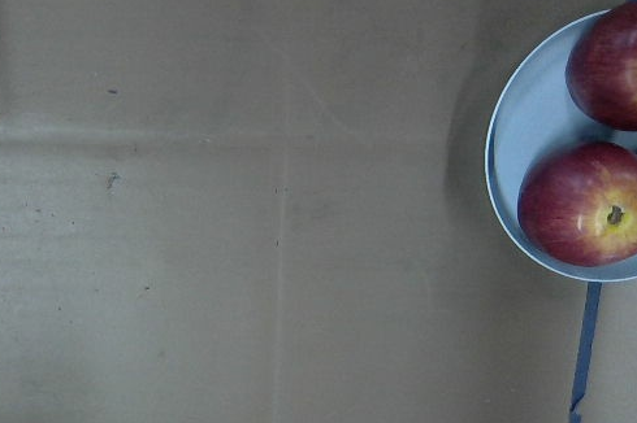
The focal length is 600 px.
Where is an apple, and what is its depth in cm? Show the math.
Position in the image: (584, 195)
Opposite edges: (581, 144), (581, 265)
Span in the image = 265 − 144 = 121 px
Real span ≈ 7.6 cm
Depth = focal length × real span / span in the image = 600 × 7.6 / 121 = 37.7 cm
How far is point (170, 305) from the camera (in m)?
0.442
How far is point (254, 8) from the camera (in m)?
0.403
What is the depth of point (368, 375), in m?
0.454
